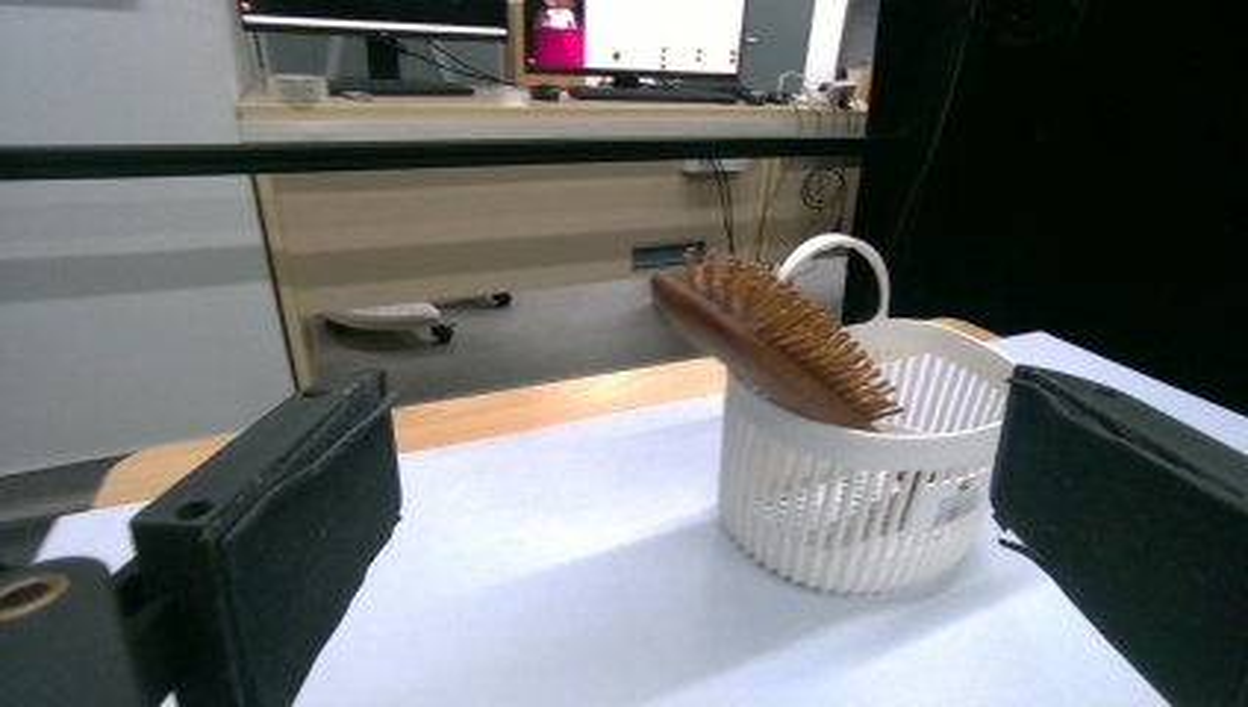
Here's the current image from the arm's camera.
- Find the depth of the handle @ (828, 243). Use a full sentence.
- The handle @ (828, 243) has a depth from the camera of 34.3 cm.
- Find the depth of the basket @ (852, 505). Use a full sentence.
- The basket @ (852, 505) has a depth from the camera of 29.4 cm.
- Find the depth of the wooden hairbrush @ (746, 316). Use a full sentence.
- The wooden hairbrush @ (746, 316) has a depth from the camera of 26.0 cm.
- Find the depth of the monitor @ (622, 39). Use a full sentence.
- The monitor @ (622, 39) has a depth from the camera of 169.1 cm.
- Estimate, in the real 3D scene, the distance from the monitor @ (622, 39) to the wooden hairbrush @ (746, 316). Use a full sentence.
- Measured point to point, the monitor @ (622, 39) and the wooden hairbrush @ (746, 316) are 165.0 cm apart.
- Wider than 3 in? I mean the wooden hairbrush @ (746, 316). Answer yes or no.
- no
